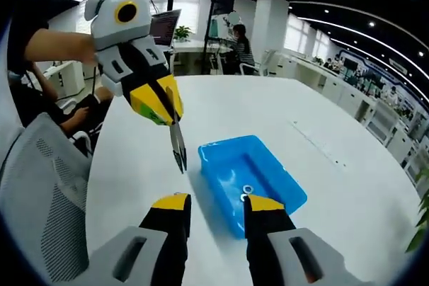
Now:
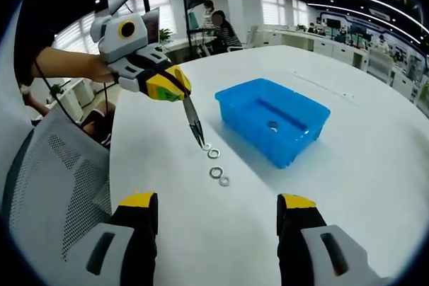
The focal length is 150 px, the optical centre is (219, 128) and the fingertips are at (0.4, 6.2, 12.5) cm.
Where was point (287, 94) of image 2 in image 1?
[273, 164]
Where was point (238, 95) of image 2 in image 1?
[222, 151]
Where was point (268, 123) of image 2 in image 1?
[244, 189]
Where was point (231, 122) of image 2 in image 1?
[208, 176]
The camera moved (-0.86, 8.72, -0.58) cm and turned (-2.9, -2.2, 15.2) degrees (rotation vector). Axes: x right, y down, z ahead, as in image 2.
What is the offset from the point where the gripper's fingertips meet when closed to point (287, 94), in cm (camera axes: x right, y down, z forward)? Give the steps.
Match in image 1: (273, 164)
Lens distortion: too large to triangulate
Estimated depth: about 25.6 cm
Right of the camera: about 12.8 cm
Down from the camera: about -6.3 cm
Offset = (right, down, depth) - fingertips = (12.8, -6.3, 25.6) - (0.4, 6.2, 12.5) = (12.4, -12.5, 13.1) cm
Would the fingertips close on that exact spot? no
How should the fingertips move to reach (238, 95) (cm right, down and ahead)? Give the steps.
Match in image 1: (222, 151)
Lens distortion: small
Corrected for the turn = (222, 151) rotated by (2.9, 2.2, -15.2) degrees = (233, 141)
Disparity in y = 141 - 95 = 46 px
Pixels from centre = 141 - 128 = 13 px
Depth = (focal length * move down - pixels from centre * move ahead) / disparity = (150 * 8.72 - 13 * (-0.58)) / 46 = (1308 - (-7.54)) / 46 = 1315.54 / 46 = 28.6 cm
Right of the camera = (x - centre x) * depth / focal length = (238 - 219) * 28.6 / 150 = 3.6 cm
Down from the camera = (y - centre y) * depth / focal length = (95 - 128) * 28.6 / 150 = -6.3 cm
Offset = (right, down, depth) - fingertips = (3.6, -6.3, 28.6) - (0.4, 6.2, 12.5) = (3.2, -12.5, 16.1) cm
Would the fingertips close on that exact spot? no
